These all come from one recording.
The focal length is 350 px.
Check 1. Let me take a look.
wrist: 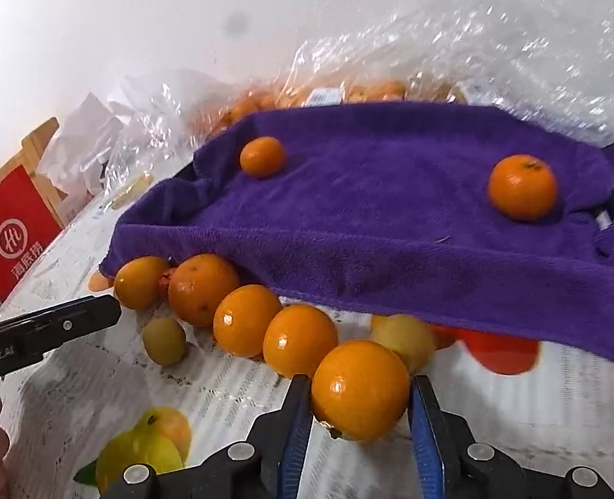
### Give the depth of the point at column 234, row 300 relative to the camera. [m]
0.160 m

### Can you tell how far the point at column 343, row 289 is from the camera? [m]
0.169 m

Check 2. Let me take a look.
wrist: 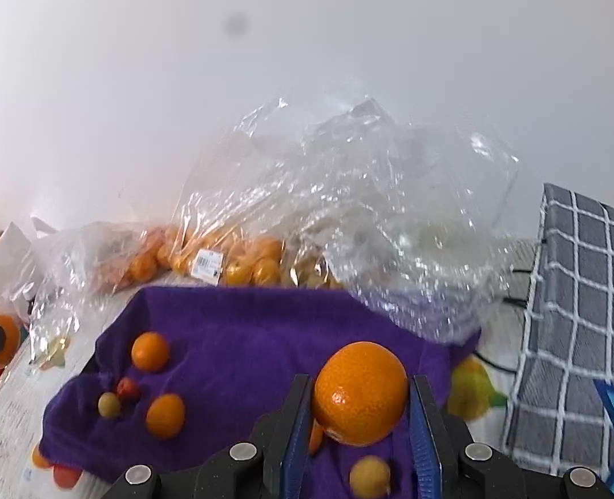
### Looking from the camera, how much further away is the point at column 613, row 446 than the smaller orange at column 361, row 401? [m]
0.042 m

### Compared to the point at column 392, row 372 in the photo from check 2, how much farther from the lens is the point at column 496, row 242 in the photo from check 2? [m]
0.150 m

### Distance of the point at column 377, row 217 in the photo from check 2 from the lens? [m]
0.337 m

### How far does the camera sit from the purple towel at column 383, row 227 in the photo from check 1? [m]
0.211 m

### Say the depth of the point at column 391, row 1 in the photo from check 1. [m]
0.342 m

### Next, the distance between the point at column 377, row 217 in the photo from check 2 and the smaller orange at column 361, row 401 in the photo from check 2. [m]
0.256 m

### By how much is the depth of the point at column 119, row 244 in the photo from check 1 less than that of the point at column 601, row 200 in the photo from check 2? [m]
0.122 m

